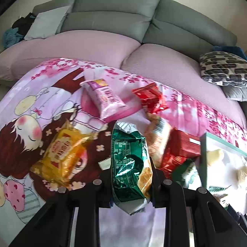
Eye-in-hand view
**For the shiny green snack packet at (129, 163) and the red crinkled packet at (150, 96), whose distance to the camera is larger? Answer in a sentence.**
In this photo, of the shiny green snack packet at (129, 163) and the red crinkled packet at (150, 96), the more distant one is the red crinkled packet.

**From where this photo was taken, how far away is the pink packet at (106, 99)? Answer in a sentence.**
The pink packet at (106, 99) sits 8.8 inches from the camera.

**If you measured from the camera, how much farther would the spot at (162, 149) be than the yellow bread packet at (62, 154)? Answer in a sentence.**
The depth of the spot at (162, 149) exceeds that of the yellow bread packet at (62, 154) by 1.7 inches.

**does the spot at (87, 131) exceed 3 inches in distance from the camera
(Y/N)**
Y

